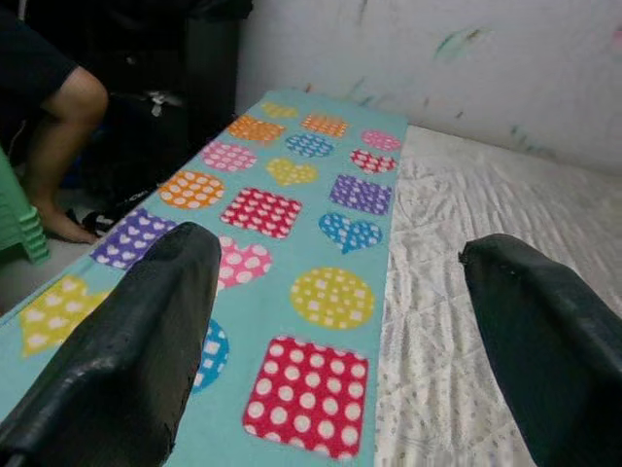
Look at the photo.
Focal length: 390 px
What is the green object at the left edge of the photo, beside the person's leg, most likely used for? Sitting on
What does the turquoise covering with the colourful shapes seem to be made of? It seems to be made of fabric.
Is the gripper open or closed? Open
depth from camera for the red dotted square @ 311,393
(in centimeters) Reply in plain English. The camera depth at the red dotted square @ 311,393 is 48.1 cm.
